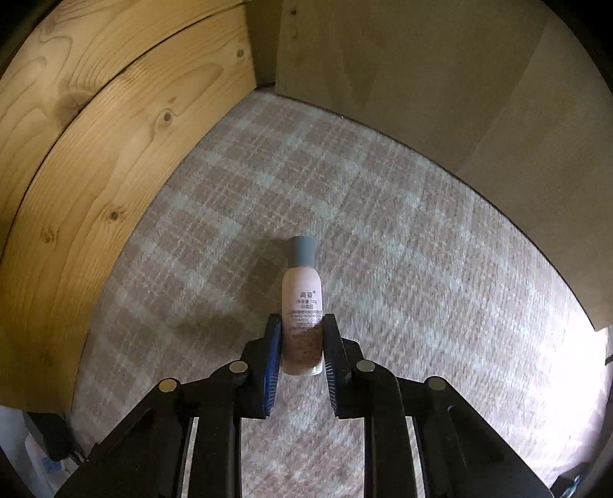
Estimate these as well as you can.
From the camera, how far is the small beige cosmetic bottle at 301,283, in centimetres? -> 11.2 centimetres
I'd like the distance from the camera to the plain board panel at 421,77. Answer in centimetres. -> 10.0 centimetres
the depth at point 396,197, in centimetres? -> 13.6 centimetres
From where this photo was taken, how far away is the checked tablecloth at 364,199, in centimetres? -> 13.4 centimetres
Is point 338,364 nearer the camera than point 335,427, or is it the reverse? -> point 338,364
